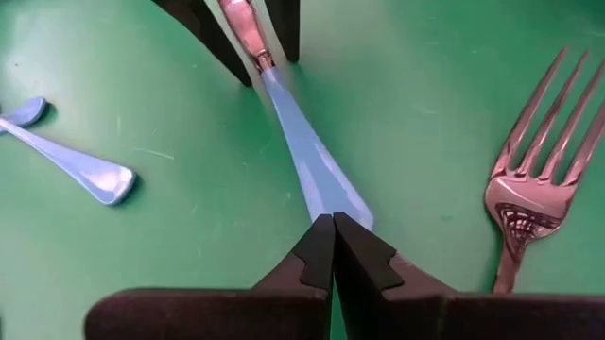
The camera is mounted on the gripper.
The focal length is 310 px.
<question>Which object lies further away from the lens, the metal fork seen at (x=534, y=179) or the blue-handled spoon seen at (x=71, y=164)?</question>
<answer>The blue-handled spoon</answer>
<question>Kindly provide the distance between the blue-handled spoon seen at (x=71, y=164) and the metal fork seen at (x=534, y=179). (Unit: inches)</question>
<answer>Roughly 8.1 inches</answer>
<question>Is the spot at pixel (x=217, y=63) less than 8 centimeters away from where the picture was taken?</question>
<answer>No</answer>
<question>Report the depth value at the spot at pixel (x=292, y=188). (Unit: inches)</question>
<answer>Roughly 4.9 inches</answer>
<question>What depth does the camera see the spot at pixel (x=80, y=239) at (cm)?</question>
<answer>Roughly 13.5 centimeters</answer>
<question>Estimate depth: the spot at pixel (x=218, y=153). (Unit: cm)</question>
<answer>Roughly 14.2 centimeters</answer>
